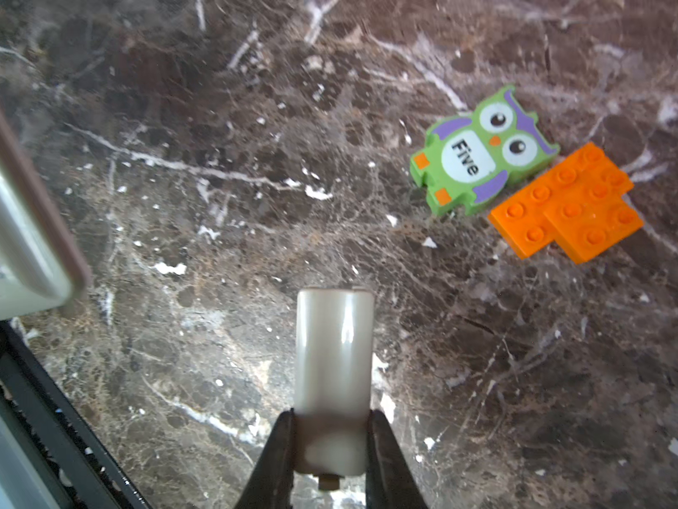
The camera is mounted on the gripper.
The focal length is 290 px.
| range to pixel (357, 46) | 22.4 cm |
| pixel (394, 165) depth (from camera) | 20.2 cm |
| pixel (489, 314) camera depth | 17.2 cm |
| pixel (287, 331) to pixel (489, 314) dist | 12.9 cm |
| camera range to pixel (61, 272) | 11.3 cm |
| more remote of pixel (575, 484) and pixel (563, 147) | pixel (563, 147) |
